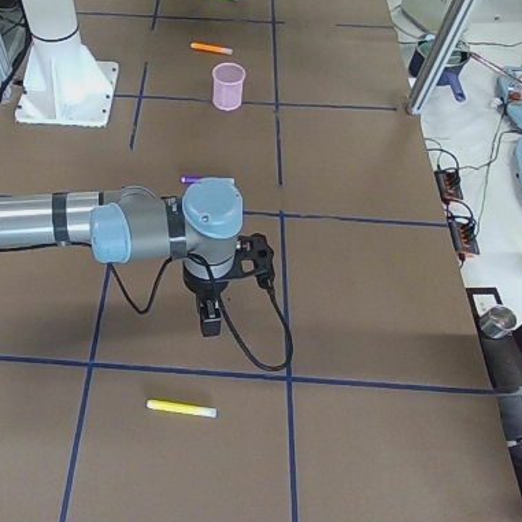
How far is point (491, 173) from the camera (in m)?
1.455
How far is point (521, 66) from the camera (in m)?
1.721
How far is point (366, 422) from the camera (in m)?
0.960
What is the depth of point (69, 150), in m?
1.361
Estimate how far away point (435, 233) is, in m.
1.210
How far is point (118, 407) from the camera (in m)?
0.978
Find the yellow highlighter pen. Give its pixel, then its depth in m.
(160, 406), 0.971 m
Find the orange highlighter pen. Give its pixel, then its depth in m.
(196, 45), 1.614 m
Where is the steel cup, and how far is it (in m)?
(499, 321), 1.100 m
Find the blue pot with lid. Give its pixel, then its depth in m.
(459, 56), 1.636 m
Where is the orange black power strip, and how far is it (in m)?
(463, 230), 1.290 m
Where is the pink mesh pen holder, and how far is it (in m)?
(228, 87), 1.383 m
